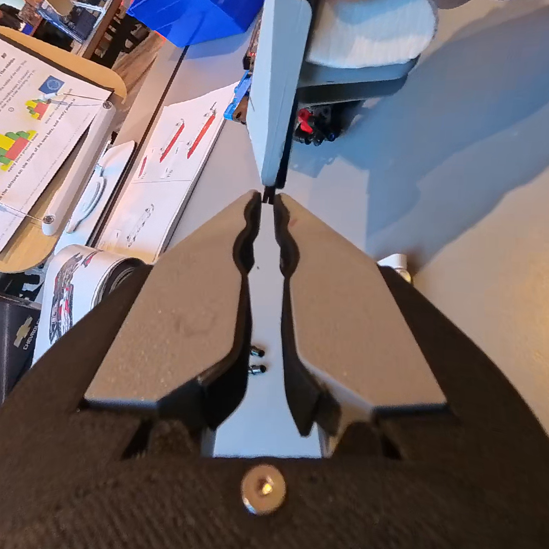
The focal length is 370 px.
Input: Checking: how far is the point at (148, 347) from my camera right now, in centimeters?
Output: Roughly 7.6 cm from the viewpoint.
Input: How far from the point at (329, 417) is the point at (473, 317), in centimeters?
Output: I get 11.8 cm.
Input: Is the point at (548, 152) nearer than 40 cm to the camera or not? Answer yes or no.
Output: yes
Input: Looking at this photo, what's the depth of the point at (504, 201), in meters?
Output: Close to 0.170 m.
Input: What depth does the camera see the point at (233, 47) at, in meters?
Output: I'd estimate 0.465 m.
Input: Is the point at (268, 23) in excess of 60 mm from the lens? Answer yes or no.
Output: yes
